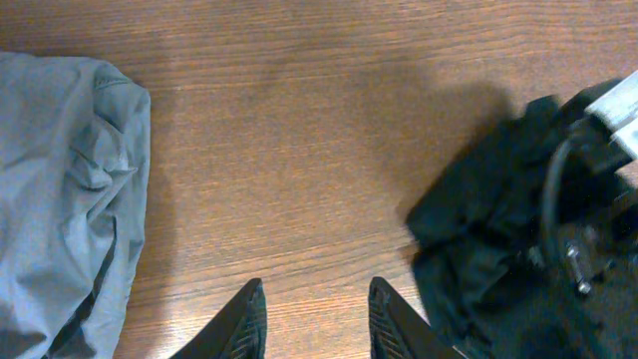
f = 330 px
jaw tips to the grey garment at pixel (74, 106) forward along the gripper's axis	132 mm
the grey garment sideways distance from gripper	left by 155 mm
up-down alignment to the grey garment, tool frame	up by 25 mm
